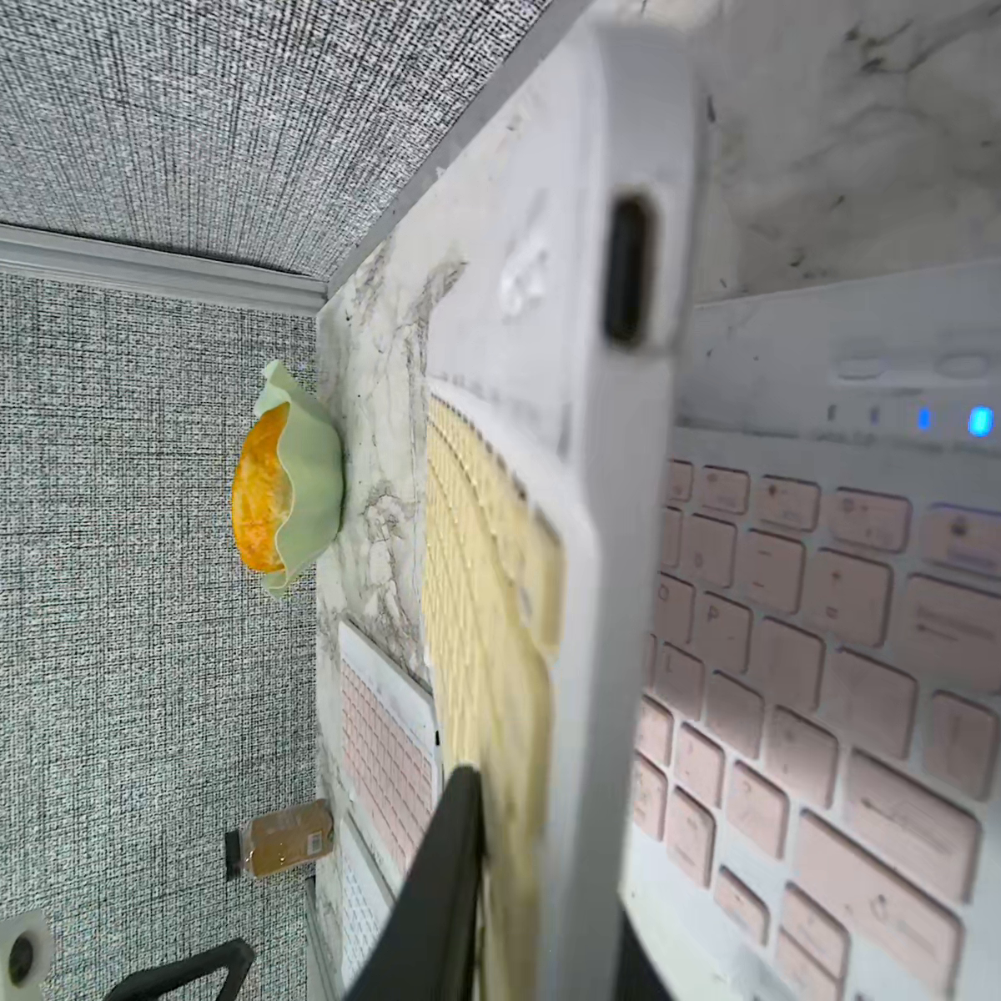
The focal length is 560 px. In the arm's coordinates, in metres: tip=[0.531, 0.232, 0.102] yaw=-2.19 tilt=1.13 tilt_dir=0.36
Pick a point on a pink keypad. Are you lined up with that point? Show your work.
Pink keypad: pixel (770, 557)
Spot straight below the gripper: (749, 741)
Error right in the image ~ 0.008 m
Error up in the image ~ 0.039 m
Image right, in the arm's axes = (cos(yaw), sin(yaw)) = (cos(-2.19), sin(-2.19)) = (-0.580, -0.814)
Image up, in the arm's axes = (-sin(yaw), cos(yaw)) = (0.814, -0.580)
Move = error right * image right + error up * image up = 0.008 * (-0.580, -0.814) + 0.039 * (0.814, -0.580) = (0.027, -0.029) m
New position = tip + move = (0.531, 0.232) + (0.027, -0.029) = (0.558, 0.203) m
Length of the move = sqrt(0.027**2 + (-0.029)**2) = 0.040 m
Lined up (within 0.02 m)? 0.040 >= 0.02, so no
